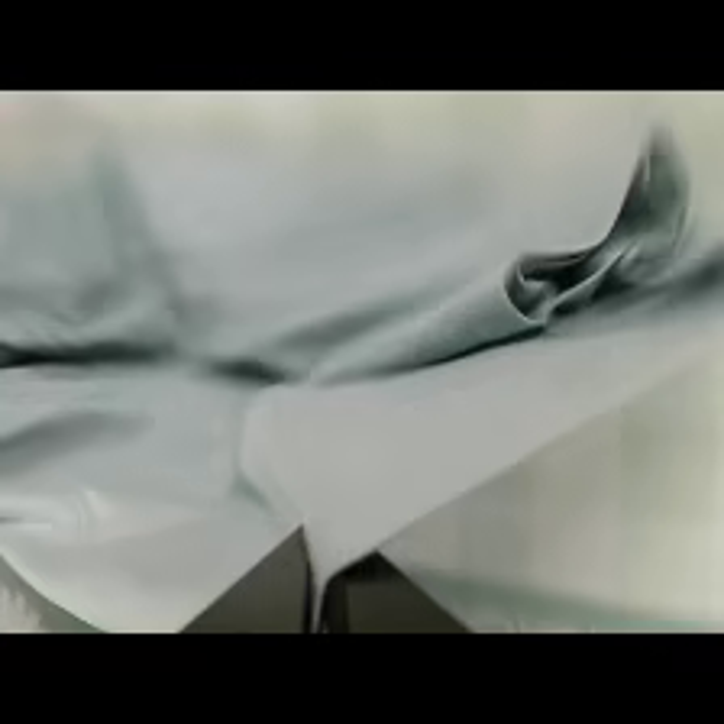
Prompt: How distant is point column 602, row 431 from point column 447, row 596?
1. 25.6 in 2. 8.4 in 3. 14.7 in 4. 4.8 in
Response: 4

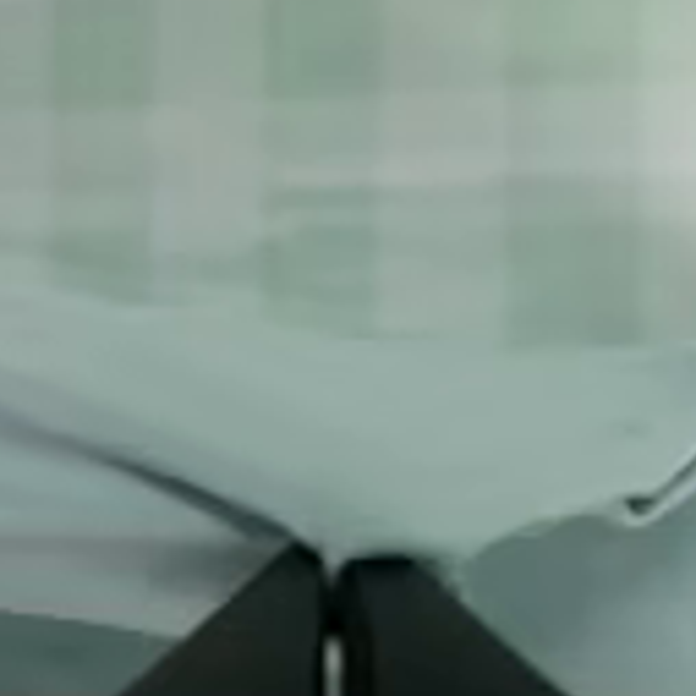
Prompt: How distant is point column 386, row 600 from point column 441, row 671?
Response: 0.9 in

